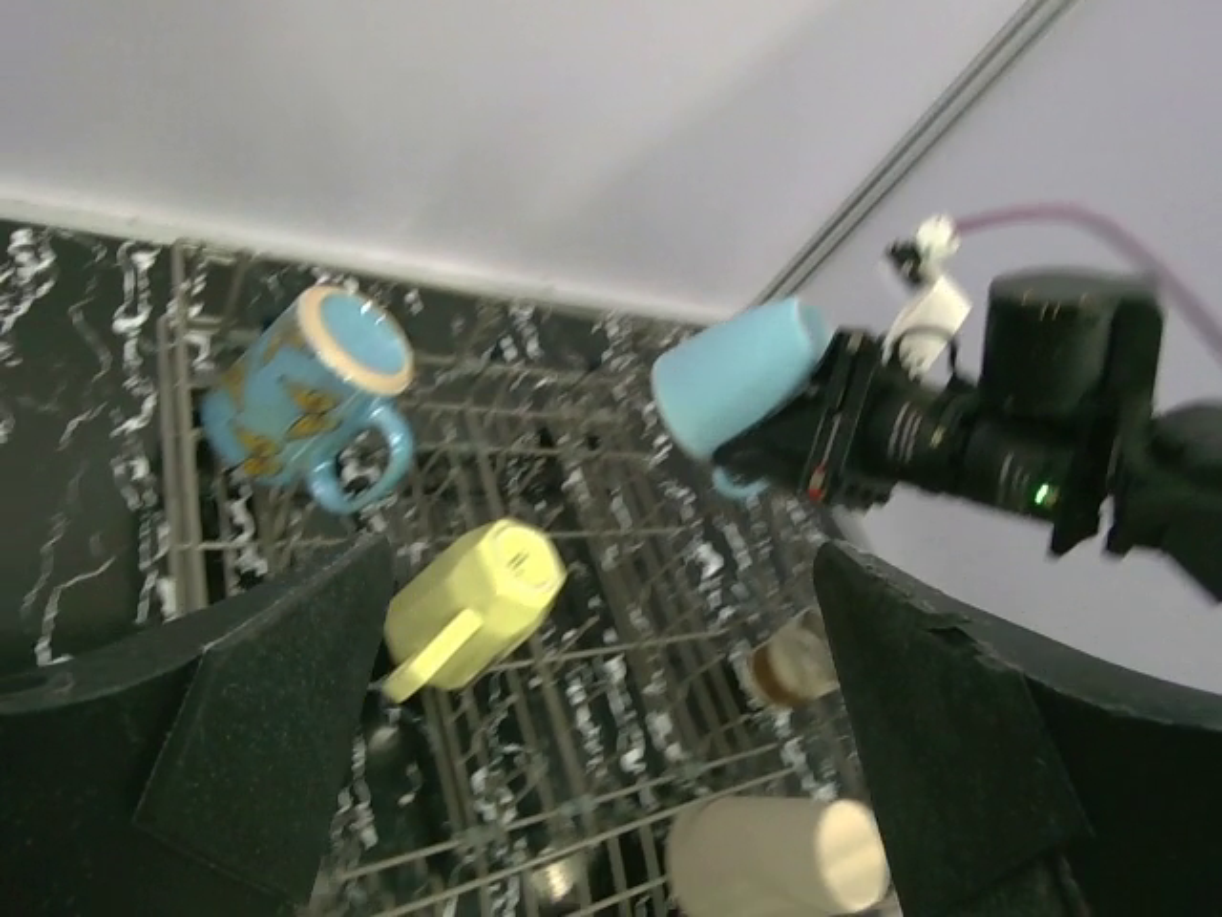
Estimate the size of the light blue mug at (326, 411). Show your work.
Physical size ~ 13.5 cm
Endpoints: (260, 480), (404, 332)
Size in the image = sqrt((404 - 260)**2 + (480 - 332)**2) = 206 px
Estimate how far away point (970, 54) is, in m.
0.848
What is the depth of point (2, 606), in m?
0.441
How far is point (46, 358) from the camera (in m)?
0.540
